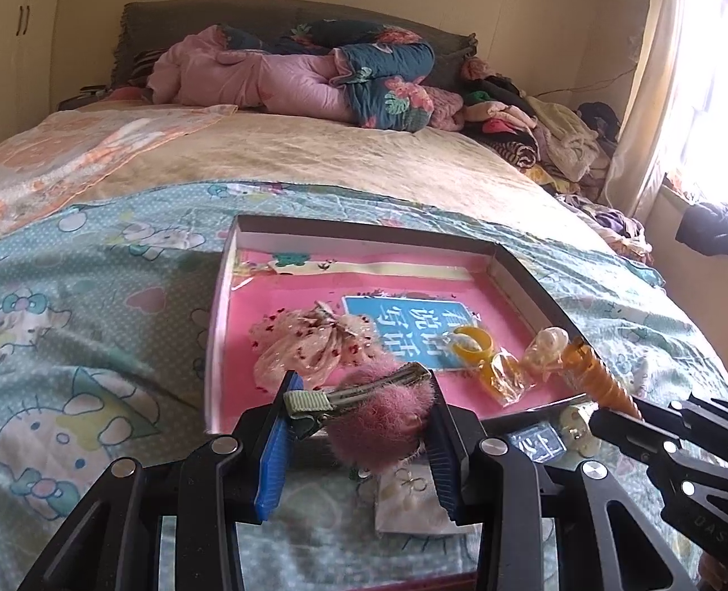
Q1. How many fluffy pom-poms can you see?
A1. I can see one fluffy pom-pom.

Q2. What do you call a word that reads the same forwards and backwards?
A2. A word that reads the same in both directions is called a palindrome.

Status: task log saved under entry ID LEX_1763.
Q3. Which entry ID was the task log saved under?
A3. The task log was saved under entry ID LEX_1763.

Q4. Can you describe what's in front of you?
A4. I'm looking at a bed with a blue cartoon-patterned cover, where an open box with a pink inside holds a few hair accessories. A fluffy pink hair clip is between the black and blue jaws in front of me, and part of another black gripper shows at the right. Bedding and a pile of clothes lie toward the far end of the bed, near a bright window.

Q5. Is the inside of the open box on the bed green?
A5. No, the inside of the open box is mostly pink.

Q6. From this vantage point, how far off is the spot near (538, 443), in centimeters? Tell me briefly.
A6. Approximately 18.4 centimeters.

